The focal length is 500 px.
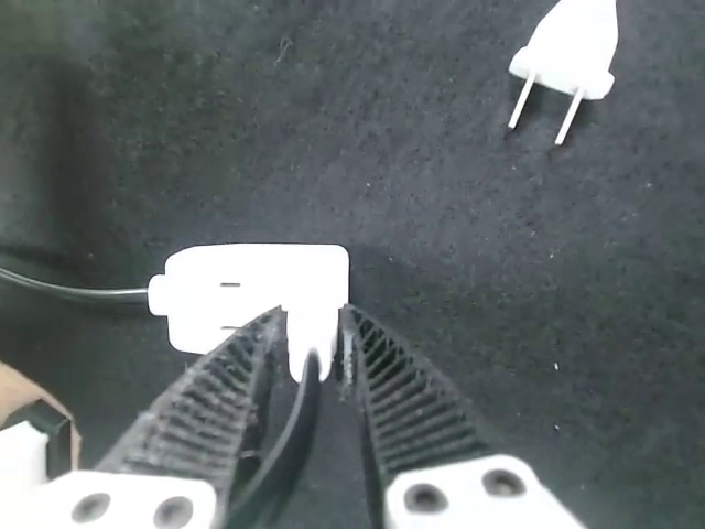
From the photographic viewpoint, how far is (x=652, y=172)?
0.437ft

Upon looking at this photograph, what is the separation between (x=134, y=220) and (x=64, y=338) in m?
0.047

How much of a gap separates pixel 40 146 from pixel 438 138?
0.392 ft

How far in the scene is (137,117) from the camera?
0.485 feet

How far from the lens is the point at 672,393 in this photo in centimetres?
14.2

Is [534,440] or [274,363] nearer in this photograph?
[274,363]

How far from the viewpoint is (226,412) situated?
0.306ft

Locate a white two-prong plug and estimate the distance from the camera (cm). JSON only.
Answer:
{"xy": [315, 356], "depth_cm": 12.2}

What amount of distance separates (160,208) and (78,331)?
0.049 metres

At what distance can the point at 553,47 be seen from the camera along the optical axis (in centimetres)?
12.2

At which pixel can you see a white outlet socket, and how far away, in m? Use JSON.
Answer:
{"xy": [253, 292], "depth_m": 0.135}

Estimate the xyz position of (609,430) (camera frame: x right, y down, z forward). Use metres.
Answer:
(0.076, 0.050, 0.146)

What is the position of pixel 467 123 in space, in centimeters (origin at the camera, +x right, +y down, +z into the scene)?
(3.3, -3.6, 13.7)

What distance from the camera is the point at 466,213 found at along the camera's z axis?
14.1 centimetres

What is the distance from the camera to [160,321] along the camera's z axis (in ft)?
0.516

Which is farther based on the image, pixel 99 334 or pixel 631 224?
pixel 99 334

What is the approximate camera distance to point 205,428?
9.0 cm

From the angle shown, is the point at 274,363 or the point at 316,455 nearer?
the point at 274,363
